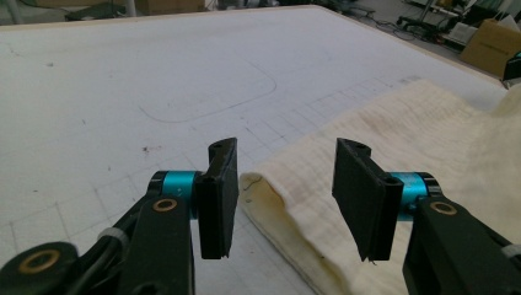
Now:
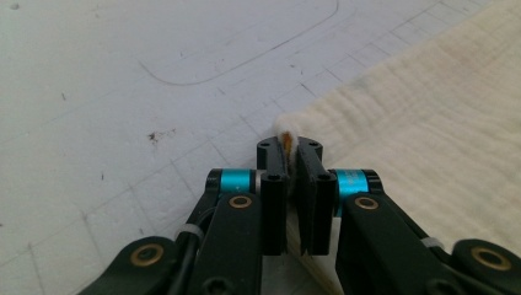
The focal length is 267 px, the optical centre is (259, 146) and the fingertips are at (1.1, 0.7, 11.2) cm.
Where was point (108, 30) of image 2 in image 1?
[119, 85]
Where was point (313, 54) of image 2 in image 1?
[256, 113]
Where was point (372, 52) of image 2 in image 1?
[294, 114]
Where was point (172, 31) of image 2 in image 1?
[163, 90]
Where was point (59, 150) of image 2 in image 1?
[79, 152]
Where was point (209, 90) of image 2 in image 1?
[185, 126]
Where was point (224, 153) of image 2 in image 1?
[192, 161]
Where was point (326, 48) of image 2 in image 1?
[264, 110]
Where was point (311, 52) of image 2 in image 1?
[255, 111]
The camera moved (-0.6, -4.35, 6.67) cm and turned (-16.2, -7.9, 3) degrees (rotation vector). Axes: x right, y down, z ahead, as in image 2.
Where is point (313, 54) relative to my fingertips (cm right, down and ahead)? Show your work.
Match in image 1: (256, 113)
Lens distortion: small
Corrected for the turn = (256, 113) rotated by (16.2, 7.9, -3) degrees = (290, 30)
Parallax in y = 30 - 54 = -24 px
Pixels from centre = 30 - 146 = -116 px
Depth = (focal length * move down - pixels from centre * move ahead) / parallax = (267 * (-4.35) - (-116) * 6.67) / (-24) = (-1161.45 - (-773.72)) / (-24) = -387.73 / (-24) = 16.2 cm
Right of the camera = (x - centre x) * depth / focal length = (313 - 259) * 16.2 / 267 = 3.3 cm
Down from the camera = (y - centre y) * depth / focal length = (54 - 146) * 16.2 / 267 = -5.6 cm
From the fingertips = (right, down, depth) - fingertips = (3.3, -5.6, 16.2) - (1.1, 0.7, 11.2) = (2.2, -6.3, 5.0) cm
Between the fingers? no
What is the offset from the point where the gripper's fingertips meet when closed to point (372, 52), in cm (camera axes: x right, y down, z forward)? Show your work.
Match in image 1: (294, 114)
Lens distortion: small
Corrected for the turn = (294, 114) rotated by (16.2, 7.9, -3) degrees = (333, 27)
Parallax in x = 333 - 372 = -39 px
Pixels from centre = 333 - 259 = 74 px
Depth = (focal length * move right - pixels from centre * move ahead) / parallax = (267 * (-0.6) - 74 * 6.67) / (-39) = (-160.2 - 493.58) / (-39) = -653.78 / (-39) = 16.8 cm
Right of the camera = (x - centre x) * depth / focal length = (372 - 259) * 16.8 / 267 = 7.1 cm
Down from the camera = (y - centre y) * depth / focal length = (52 - 146) * 16.8 / 267 = -5.9 cm
From the fingertips = (right, down, depth) - fingertips = (7.1, -5.9, 16.8) - (1.1, 0.7, 11.2) = (6.0, -6.6, 5.6) cm
Between the fingers? no
